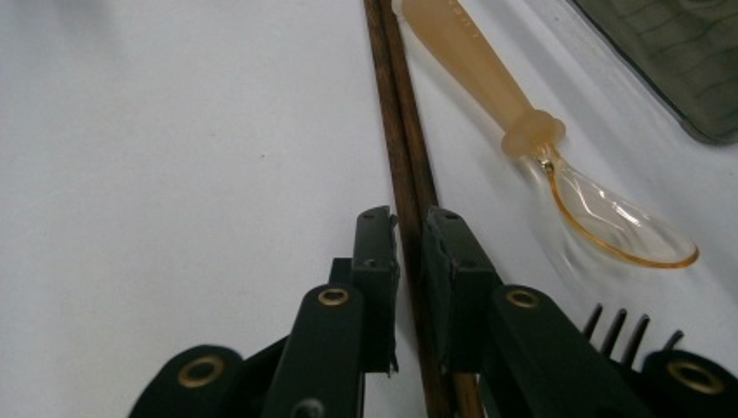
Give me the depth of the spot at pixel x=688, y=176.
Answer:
~121 mm
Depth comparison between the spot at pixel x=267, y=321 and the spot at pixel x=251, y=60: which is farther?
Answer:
the spot at pixel x=251, y=60
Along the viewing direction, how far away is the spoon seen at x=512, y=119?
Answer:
~124 mm
